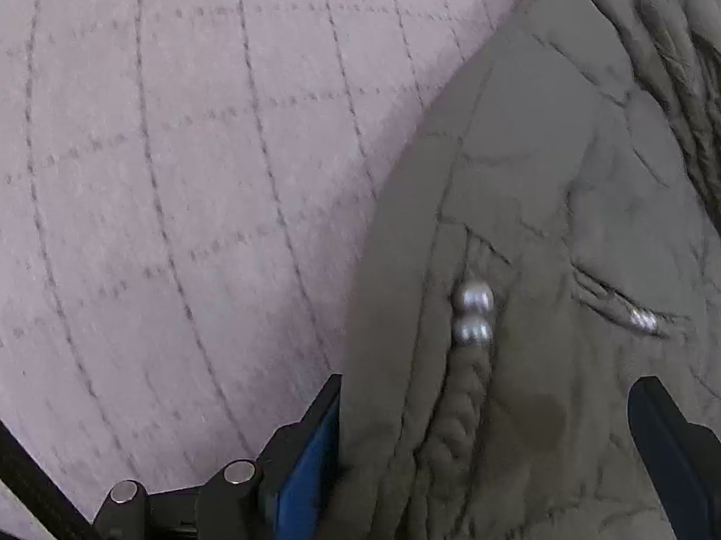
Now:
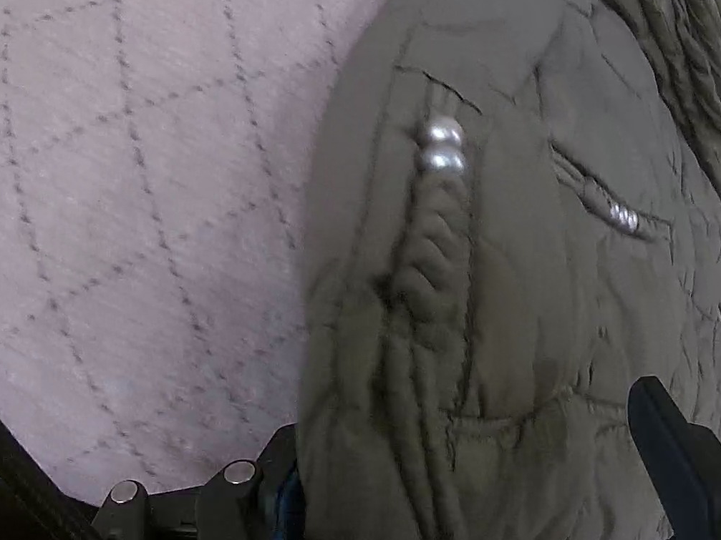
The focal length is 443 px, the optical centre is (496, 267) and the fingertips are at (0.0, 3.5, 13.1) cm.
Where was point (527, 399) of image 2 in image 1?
[517, 518]
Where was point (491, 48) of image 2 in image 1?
[525, 178]
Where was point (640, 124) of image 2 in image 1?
[665, 215]
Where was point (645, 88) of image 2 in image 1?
[673, 177]
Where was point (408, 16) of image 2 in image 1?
[449, 146]
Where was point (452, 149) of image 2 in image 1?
[481, 317]
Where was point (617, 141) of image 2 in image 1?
[642, 246]
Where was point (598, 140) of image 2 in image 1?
[623, 247]
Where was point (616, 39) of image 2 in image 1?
[648, 126]
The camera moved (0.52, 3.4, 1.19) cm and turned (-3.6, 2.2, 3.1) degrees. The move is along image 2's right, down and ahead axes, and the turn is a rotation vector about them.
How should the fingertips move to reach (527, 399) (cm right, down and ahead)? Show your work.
Same point in image 1: (517, 518)
Lens distortion: too large to triangulate
Depth ≈ 11.5 cm
Right of the camera ≈ 0.8 cm
Down from the camera ≈ 3.6 cm
Offset = (right, down, depth) - fingertips = (0.8, 3.6, 11.5) - (0.0, 3.5, 13.1) = (0.8, 0.1, -1.6) cm
If I closed now, would that point be between the fingertips? yes
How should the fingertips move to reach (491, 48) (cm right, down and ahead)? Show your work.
Same point in image 1: (525, 178)
Lens distortion: too large to triangulate
Depth ≈ 14.3 cm
Right of the camera ≈ -0.2 cm
Down from the camera ≈ -7.8 cm
Offset = (right, down, depth) - fingertips = (-0.2, -7.8, 14.3) - (0.0, 3.5, 13.1) = (-0.2, -11.3, 1.2) cm
If I closed now, would that point be between the fingertips? no
